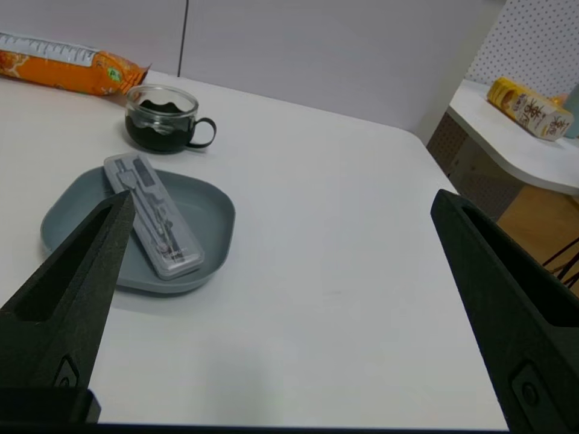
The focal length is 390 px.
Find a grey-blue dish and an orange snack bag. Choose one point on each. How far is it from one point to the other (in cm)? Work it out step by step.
Grey-blue dish: at (203, 202), depth: about 35.0 cm
Orange snack bag: at (69, 67), depth: about 46.8 cm
Offset across the image: about 24.4 cm
Depth offset = 46.8 - 35.0 = 11.8 cm
Straight-line distance = sqrt(offset across the image^2 + depth offset^2) = sqrt(24.4^2 + 11.8^2) = 27.1 cm
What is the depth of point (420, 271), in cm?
35.8
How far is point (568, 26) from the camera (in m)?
0.984
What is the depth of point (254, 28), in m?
0.565
